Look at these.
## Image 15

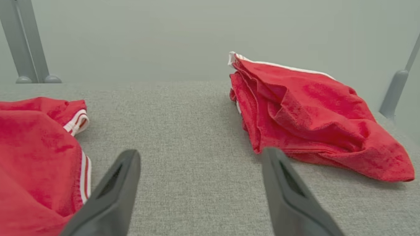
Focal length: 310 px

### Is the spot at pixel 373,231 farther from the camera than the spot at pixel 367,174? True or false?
false

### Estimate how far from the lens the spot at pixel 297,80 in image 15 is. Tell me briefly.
Somewhere near 346 mm.

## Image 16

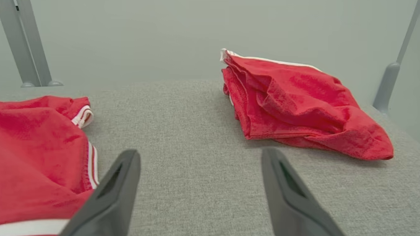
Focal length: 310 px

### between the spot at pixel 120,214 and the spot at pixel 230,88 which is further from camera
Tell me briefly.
The spot at pixel 230,88 is further.

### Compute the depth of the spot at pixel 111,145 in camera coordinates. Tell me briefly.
I'd say 305 mm.

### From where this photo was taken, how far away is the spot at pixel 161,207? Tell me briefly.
Estimated at 240 mm.

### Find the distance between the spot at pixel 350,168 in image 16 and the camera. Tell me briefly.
296 mm.

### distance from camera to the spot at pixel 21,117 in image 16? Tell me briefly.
Roughly 277 mm from the viewpoint.

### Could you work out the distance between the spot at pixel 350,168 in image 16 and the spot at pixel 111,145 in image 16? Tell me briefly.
234 mm or so.

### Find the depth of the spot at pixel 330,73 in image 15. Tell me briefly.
Estimated at 853 mm.

